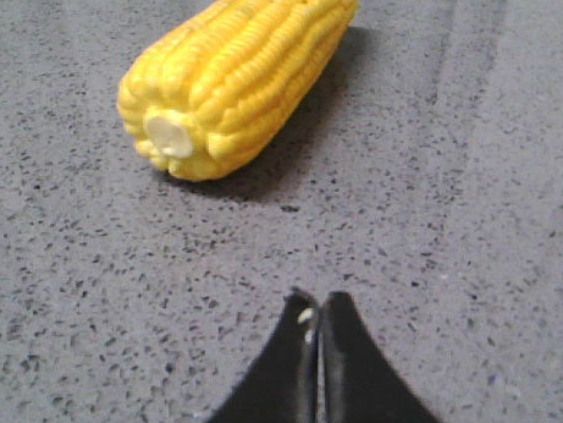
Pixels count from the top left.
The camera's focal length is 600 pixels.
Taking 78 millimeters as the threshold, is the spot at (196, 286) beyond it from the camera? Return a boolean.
true
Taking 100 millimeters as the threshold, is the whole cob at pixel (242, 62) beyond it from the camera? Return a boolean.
true
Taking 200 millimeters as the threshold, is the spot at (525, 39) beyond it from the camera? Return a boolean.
true
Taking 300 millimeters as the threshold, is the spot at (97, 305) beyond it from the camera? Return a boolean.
false
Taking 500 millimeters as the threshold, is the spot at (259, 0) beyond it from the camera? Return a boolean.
false
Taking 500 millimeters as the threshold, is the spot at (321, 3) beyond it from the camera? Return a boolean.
false
